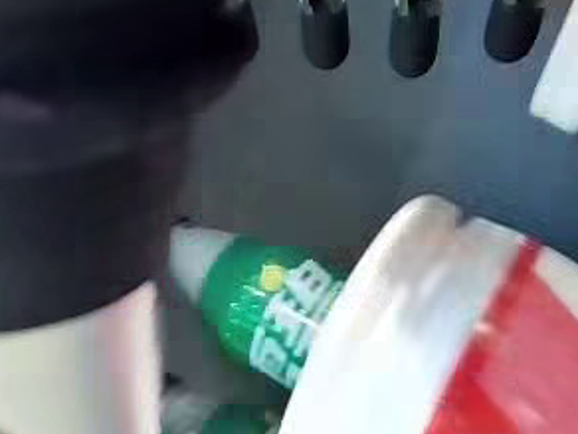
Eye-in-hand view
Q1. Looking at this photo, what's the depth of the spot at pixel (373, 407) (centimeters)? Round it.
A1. around 10 cm

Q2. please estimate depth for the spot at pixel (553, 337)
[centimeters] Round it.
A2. around 10 cm

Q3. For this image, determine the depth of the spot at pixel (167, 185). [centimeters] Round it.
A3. around 6 cm

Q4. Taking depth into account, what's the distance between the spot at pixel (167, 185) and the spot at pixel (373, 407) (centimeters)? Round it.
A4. around 6 cm

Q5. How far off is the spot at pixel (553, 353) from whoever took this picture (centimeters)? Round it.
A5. around 10 cm

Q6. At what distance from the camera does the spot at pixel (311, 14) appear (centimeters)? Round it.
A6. around 16 cm

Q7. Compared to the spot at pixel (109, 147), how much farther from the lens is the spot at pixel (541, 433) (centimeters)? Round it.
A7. around 4 cm

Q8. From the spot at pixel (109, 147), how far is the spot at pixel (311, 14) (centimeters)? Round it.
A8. around 12 cm

